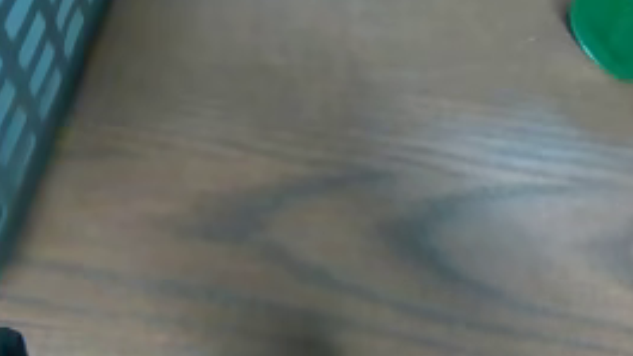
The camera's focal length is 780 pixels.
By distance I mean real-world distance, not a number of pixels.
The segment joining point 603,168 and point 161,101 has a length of 25.2 cm.
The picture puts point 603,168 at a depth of 42.7 cm.
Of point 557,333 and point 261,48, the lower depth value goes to point 557,333.
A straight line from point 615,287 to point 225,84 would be 24.1 cm long.
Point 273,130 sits 43.7 cm from the camera.
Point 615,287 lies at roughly 39.8 cm from the camera.
